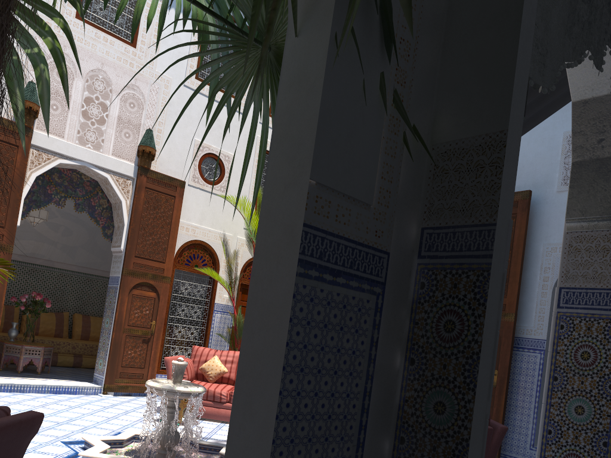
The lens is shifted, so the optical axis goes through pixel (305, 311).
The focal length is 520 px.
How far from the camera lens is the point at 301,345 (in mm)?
1271

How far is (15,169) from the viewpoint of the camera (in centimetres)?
487

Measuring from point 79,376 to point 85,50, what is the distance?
3597 mm

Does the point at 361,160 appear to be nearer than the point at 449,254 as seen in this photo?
Yes

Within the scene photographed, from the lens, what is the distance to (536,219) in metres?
4.78

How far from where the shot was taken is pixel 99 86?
214 inches

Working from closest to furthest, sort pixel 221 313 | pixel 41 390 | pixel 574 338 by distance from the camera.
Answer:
1. pixel 574 338
2. pixel 41 390
3. pixel 221 313

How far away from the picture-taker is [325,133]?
127cm

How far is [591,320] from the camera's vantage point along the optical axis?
7.23 ft

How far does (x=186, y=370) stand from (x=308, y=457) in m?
3.94

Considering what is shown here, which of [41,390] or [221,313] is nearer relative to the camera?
[41,390]

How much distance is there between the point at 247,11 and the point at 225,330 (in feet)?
17.3

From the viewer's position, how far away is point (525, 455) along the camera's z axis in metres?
4.56

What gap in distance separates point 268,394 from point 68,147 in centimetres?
510

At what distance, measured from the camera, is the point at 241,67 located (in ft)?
6.02

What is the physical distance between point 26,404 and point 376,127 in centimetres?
431

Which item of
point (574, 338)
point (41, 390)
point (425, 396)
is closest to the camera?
point (425, 396)

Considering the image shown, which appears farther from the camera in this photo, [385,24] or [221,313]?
[221,313]

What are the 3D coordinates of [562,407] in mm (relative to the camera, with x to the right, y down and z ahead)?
(1101, 412, 2239)

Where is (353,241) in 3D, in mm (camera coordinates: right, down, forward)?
(127, -185, 1378)

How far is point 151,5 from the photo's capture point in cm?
231

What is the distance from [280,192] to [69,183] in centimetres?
517

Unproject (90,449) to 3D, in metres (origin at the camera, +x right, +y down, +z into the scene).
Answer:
(-1.33, 0.86, 3.23)
